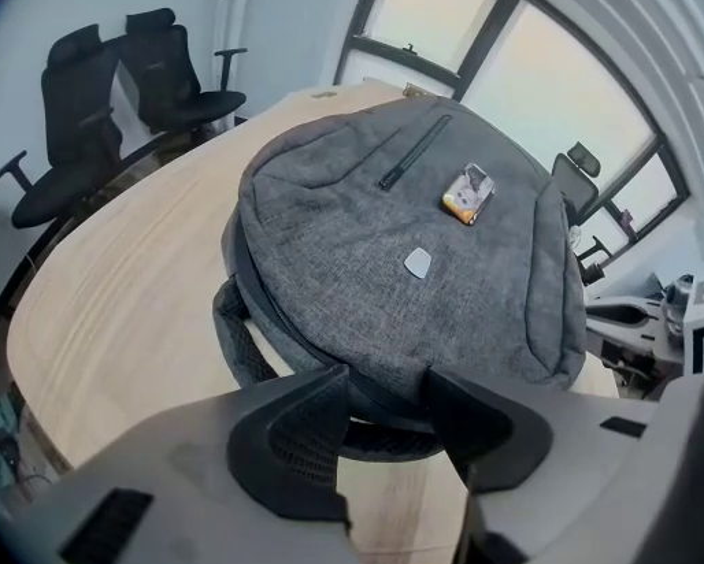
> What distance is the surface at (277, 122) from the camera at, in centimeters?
27.2 centimeters
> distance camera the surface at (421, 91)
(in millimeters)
617 millimeters
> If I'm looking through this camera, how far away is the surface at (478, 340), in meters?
0.118 meters
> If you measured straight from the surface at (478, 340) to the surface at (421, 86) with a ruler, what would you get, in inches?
68.5 inches
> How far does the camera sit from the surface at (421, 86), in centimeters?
104.9 centimeters
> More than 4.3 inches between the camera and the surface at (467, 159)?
Yes
